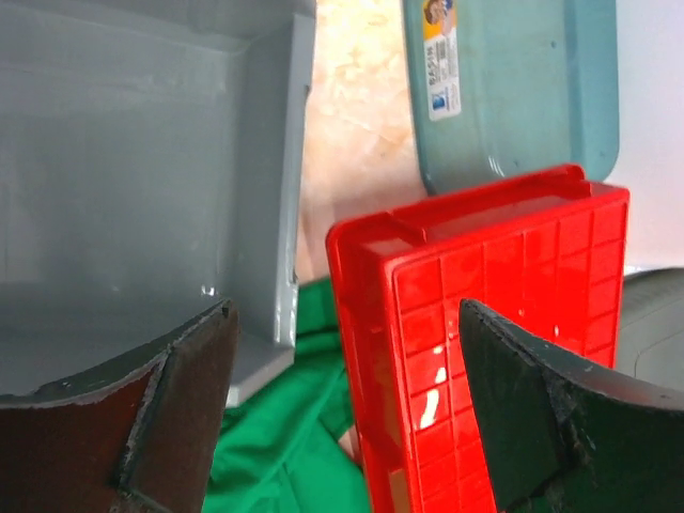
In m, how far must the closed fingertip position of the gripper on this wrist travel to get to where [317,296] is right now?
0.284

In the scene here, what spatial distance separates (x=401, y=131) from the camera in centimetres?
46.2

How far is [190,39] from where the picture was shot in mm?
368

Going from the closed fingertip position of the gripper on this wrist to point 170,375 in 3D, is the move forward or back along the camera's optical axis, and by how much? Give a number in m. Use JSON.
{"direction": "back", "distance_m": 0.057}

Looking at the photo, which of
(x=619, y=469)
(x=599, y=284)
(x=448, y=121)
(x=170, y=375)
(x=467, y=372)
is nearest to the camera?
(x=619, y=469)

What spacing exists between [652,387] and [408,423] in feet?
0.976

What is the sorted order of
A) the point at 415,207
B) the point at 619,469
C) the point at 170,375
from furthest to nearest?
the point at 415,207, the point at 170,375, the point at 619,469

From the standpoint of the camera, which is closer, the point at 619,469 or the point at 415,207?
the point at 619,469

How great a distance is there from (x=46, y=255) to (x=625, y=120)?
2.146 ft

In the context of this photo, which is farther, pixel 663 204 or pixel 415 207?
pixel 663 204

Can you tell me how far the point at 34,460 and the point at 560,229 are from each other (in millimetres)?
377

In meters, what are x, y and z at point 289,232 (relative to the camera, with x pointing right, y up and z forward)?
(-0.046, 0.020, 0.332)

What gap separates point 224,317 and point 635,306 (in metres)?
0.592

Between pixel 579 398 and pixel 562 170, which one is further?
pixel 562 170

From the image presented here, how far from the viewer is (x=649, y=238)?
533mm

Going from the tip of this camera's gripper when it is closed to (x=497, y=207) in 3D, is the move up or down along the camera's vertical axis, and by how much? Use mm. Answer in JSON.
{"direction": "up", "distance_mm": 61}

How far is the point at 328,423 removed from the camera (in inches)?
17.60

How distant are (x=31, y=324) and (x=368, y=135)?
355 mm

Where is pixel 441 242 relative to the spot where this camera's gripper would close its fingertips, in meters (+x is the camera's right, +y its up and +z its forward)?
(0.070, 0.030, 0.164)

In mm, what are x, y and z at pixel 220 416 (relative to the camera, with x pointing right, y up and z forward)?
(-39, -49, 129)

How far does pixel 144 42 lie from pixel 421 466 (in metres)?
0.443

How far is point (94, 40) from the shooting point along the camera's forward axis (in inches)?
13.62

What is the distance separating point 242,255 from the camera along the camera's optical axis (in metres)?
0.376

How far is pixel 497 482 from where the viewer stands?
111 mm

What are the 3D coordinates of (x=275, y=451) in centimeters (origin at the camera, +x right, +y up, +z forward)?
(-6.4, -17.3, 36.9)

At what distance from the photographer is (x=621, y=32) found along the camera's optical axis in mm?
510

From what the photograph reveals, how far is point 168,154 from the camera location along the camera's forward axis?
0.372 meters
